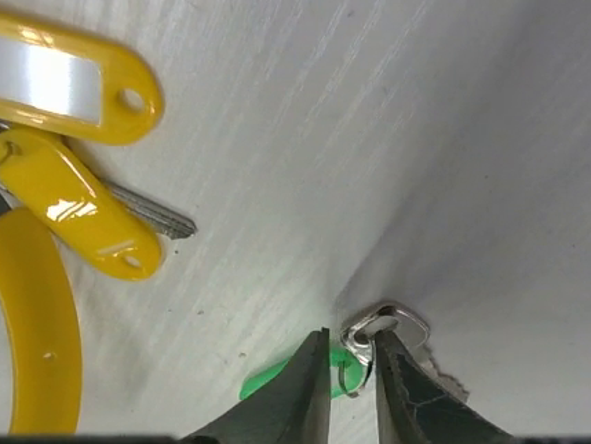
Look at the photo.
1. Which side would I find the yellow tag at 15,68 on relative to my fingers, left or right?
left
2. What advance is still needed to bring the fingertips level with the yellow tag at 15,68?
about 2.3cm
